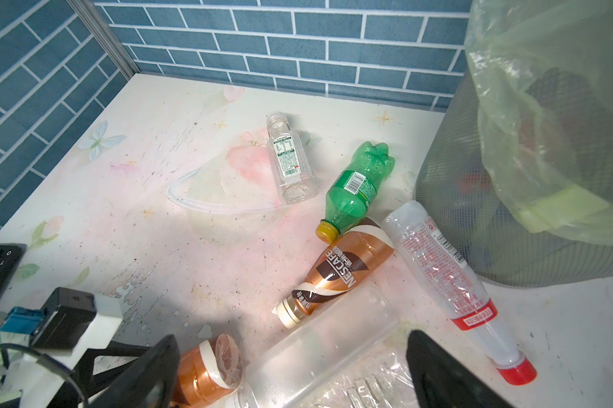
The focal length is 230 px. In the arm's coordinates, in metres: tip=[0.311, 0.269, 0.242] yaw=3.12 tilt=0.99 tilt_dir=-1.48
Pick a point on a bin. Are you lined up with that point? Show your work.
Bin: at (454, 217)
Spot straight below the gripper: (317, 348)
Gap right in the image ≈ 0.168 m
Gap up in the image ≈ 0.123 m
Image right, in the arm's axes = (cos(yaw), sin(yaw)) = (cos(3.12), sin(3.12)) = (-1.000, 0.022)
Image up, in the arm's axes = (-sin(yaw), cos(yaw)) = (-0.022, -1.000)
Move = gap right · image right + gap up · image up = 0.168 · (-1.000, 0.022) + 0.123 · (-0.022, -1.000) = (-0.171, -0.119) m
Target = tip + move = (0.311, 0.269) + (-0.171, -0.119) = (0.140, 0.150) m
Length of the move = √((-0.171)² + (-0.119)²) = 0.208 m
Lined up (within 0.02 m)? 0.208 ≥ 0.02, so no
